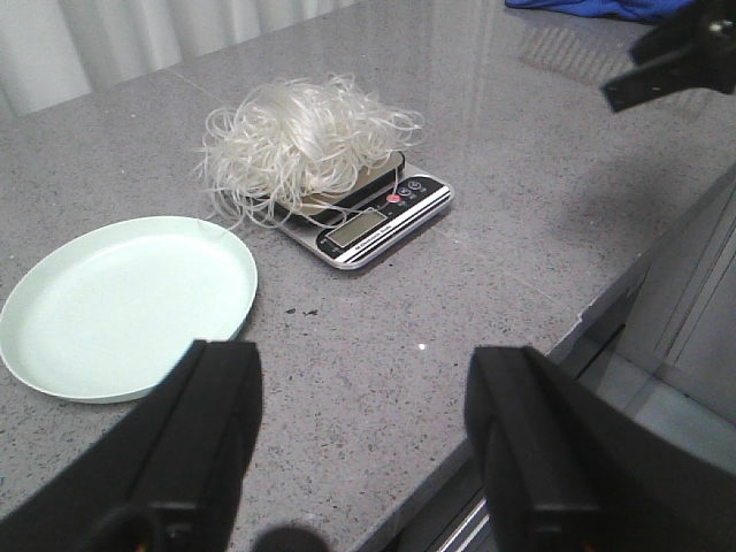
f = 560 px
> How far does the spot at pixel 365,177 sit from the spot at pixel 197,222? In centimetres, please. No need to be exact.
It's about 15 centimetres.
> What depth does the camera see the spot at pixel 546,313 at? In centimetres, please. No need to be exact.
Somewhere near 43 centimetres.
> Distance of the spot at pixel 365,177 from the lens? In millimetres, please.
508 millimetres.
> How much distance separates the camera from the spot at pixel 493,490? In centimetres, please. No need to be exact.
9 centimetres, roughly.
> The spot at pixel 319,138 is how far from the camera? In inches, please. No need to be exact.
Depth: 18 inches.
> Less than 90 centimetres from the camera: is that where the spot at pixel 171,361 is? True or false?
True.
